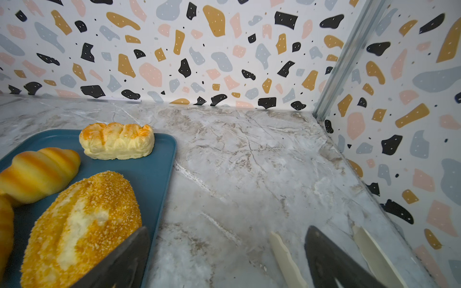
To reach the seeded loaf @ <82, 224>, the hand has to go left.
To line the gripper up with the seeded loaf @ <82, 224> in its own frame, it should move 5.7 inches left and 2.0 inches down.
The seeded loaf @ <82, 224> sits 6.3 inches from the camera.
